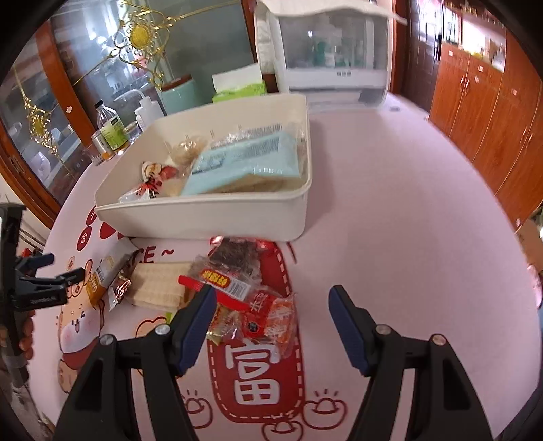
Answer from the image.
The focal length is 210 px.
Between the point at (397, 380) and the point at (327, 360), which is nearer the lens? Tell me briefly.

Looks like the point at (397, 380).

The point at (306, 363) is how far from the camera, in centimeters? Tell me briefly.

It's 16.0cm away.

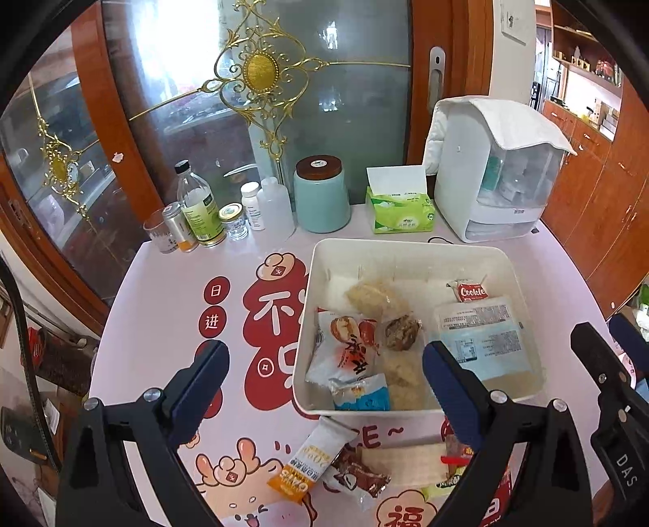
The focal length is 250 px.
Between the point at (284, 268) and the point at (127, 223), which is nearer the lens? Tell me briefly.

Looks like the point at (284, 268).

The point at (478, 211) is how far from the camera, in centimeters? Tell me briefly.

It's 36.7cm away.

